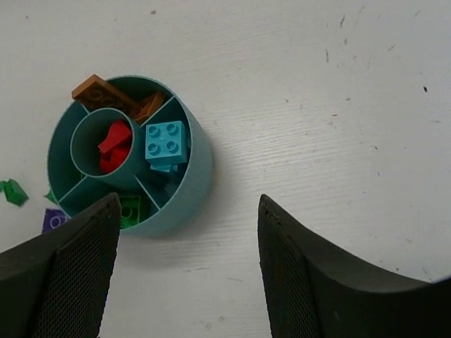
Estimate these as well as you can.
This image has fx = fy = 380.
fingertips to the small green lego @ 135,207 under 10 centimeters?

no

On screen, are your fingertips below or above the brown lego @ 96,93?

below

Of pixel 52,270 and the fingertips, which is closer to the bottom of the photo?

pixel 52,270

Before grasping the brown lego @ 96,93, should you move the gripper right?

no

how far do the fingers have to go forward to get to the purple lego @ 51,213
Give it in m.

0.15 meters

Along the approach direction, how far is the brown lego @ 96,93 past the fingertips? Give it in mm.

201 millimeters

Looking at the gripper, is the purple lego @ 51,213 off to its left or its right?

left

